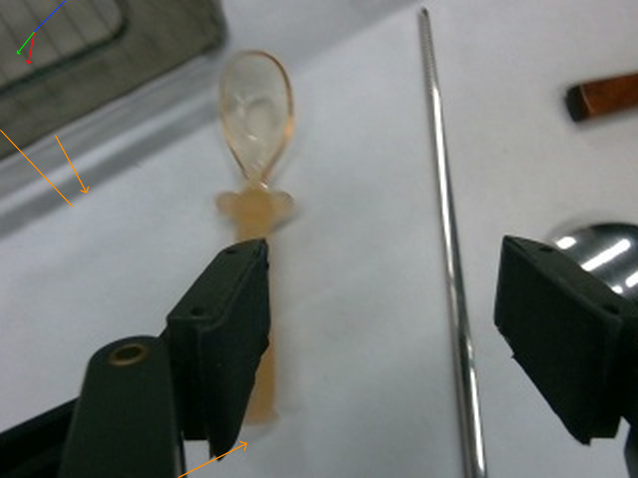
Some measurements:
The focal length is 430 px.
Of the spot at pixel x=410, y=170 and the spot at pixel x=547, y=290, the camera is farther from the spot at pixel x=410, y=170.
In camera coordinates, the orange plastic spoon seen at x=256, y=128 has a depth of 17.1cm.
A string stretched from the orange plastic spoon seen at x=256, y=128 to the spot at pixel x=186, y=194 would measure 3.7cm.
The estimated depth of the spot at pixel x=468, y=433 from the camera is 15.4cm.
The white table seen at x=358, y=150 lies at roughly 17.2cm from the camera.
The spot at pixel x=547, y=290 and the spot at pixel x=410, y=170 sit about 9.9cm from each other.
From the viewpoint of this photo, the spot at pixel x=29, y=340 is 15.4cm away.
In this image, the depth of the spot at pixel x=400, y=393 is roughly 15.6cm.
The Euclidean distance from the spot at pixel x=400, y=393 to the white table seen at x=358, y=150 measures 9.4cm.
